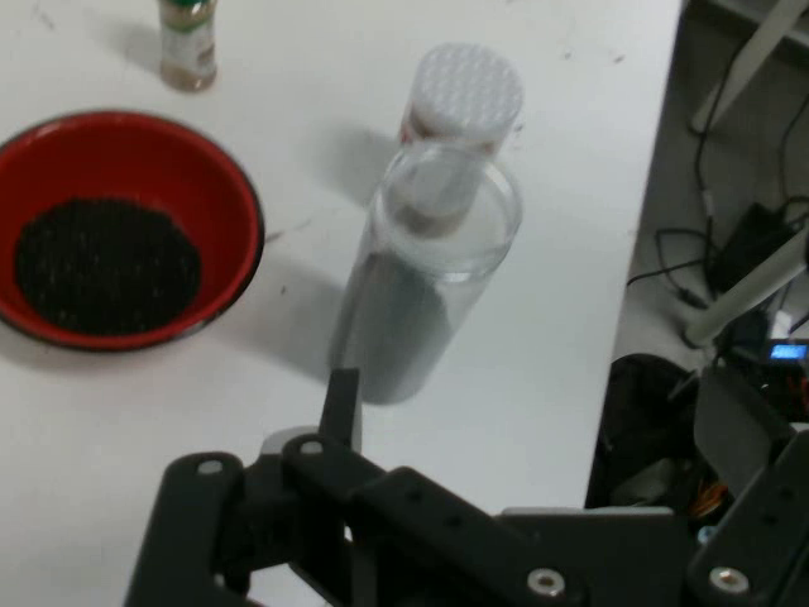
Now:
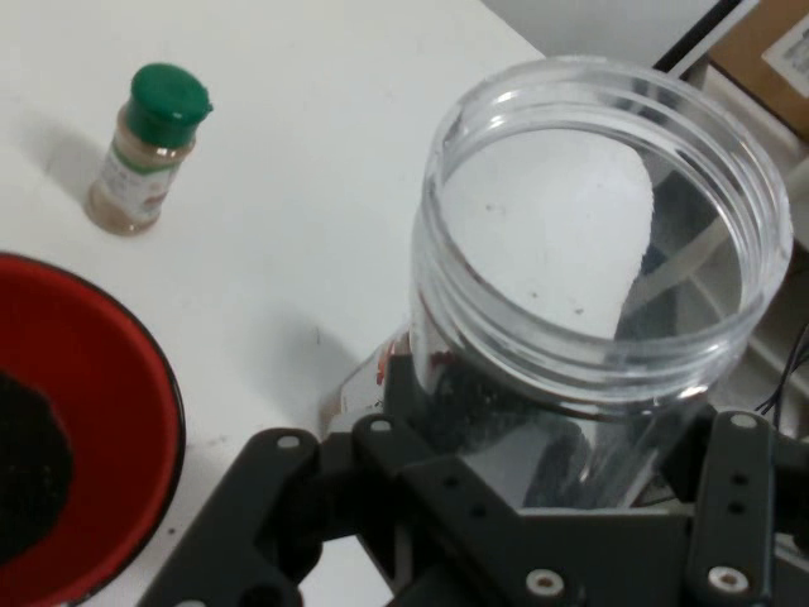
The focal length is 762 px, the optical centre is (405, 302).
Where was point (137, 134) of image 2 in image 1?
[174, 2]
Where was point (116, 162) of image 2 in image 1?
[167, 31]
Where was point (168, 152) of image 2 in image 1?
[201, 7]
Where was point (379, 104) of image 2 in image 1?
out of view
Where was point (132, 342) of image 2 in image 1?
[209, 154]
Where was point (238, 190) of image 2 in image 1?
[277, 35]
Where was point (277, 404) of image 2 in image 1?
[344, 192]
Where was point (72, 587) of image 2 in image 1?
[206, 311]
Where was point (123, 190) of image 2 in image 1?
[179, 52]
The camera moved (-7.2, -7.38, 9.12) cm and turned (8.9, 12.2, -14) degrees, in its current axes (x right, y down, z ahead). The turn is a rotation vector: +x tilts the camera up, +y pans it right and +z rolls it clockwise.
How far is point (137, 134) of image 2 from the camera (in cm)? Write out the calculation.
Same point in image 1: (174, 2)
Lens distortion: small
With the camera's turn undone = (174, 2) rotated by (-8.9, -12.2, 14) degrees = (72, 46)
Shift in y = 46 - 134 = -88 px
Pixels from centre = 46 - 302 = -256 px
Depth = (focal length * move down - pixels from centre * move ahead) / shift = (762 * (-7.38) - (-256) * 9.12) / (-88) = (-5623.56 - (-2334.72)) / (-88) = -3288.84 / (-88) = 37.4 cm
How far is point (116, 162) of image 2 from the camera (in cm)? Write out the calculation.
Same point in image 1: (167, 31)
Lens distortion: small
With the camera's turn undone = (167, 31) rotated by (-8.9, -12.2, 14) degrees = (56, 71)
Shift in y = 71 - 162 = -91 px
Pixels from centre = 71 - 302 = -231 px
Depth = (focal length * move down - pixels from centre * move ahead) / shift = (762 * (-7.38) - (-231) * 9.12) / (-91) = (-5623.56 - (-2106.72)) / (-91) = -3516.84 / (-91) = 38.6 cm
